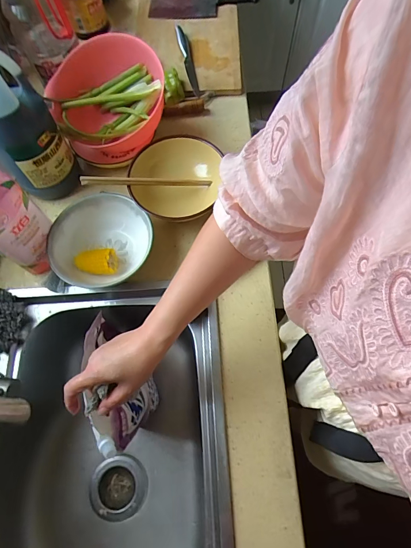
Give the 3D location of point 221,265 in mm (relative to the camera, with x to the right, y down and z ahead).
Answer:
(18, -10, 367)

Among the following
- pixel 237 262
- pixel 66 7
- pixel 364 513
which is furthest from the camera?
pixel 364 513

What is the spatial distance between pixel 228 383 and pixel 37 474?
0.404 meters

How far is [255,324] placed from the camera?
549 millimetres

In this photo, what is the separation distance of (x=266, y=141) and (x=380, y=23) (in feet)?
0.412

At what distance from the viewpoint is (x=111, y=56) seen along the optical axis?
1.694ft

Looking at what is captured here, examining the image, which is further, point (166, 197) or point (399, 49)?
point (166, 197)

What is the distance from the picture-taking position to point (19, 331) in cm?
53.6

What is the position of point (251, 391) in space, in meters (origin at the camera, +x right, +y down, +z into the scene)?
(0.073, 0.184, 0.512)

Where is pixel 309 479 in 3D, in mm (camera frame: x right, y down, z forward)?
(362, 711, 1133)

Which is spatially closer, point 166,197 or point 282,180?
point 282,180

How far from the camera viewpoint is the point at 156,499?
613mm

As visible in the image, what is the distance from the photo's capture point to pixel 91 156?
0.618 metres

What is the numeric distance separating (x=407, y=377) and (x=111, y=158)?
1.949 feet

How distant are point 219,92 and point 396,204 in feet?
1.865

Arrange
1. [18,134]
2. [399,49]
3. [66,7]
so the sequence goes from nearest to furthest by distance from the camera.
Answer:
[399,49] < [18,134] < [66,7]

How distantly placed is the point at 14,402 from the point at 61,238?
32.6cm

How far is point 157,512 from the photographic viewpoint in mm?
605

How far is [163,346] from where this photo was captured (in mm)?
378

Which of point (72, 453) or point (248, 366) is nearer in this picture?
point (248, 366)

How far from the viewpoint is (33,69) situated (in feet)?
2.019

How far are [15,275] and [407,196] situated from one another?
1.936 ft

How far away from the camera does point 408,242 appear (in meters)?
0.198
